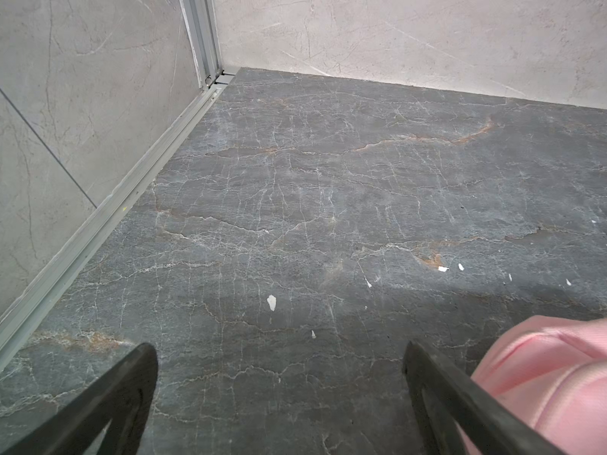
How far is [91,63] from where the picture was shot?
23.2cm

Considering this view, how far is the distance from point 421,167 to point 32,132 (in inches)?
14.07

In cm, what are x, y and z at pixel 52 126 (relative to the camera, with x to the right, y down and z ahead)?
(-23.0, -8.6, 21.0)

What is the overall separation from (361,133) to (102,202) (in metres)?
0.306

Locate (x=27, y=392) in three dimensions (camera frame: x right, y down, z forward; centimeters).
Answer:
(-15.9, 8.9, 13.7)

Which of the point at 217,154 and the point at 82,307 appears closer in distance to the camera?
the point at 82,307

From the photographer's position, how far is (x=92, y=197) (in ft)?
0.850

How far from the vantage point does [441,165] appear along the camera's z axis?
0.268m

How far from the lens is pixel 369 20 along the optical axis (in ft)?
1.111

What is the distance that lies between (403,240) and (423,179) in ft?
0.251

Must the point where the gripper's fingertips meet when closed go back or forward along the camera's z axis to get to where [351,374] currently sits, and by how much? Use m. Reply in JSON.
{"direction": "forward", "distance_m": 0.061}

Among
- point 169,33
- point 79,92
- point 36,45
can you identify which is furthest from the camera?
point 169,33

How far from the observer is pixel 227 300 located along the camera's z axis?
175 mm

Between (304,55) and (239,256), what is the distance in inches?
12.98

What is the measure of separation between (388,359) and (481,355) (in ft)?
0.185

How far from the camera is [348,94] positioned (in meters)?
0.347

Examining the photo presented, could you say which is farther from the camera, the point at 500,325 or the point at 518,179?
the point at 518,179

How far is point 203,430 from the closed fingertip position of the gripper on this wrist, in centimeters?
8.1

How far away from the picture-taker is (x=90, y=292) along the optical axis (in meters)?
0.172

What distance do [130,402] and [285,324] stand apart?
10.0cm

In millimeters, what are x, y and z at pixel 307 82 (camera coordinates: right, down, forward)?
(4, -199, 366)

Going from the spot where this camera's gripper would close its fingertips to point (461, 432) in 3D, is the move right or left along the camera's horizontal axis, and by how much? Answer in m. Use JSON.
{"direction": "right", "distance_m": 0.057}

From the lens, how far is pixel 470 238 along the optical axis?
8.55 inches

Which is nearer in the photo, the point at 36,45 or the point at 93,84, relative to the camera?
the point at 36,45

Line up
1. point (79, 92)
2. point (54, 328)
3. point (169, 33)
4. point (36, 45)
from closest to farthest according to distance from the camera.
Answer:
point (54, 328) < point (36, 45) < point (79, 92) < point (169, 33)

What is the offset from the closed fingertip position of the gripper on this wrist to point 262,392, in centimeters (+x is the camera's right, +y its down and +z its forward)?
(-1.5, 4.1, 5.1)

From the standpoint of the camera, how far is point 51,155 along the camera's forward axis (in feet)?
0.703
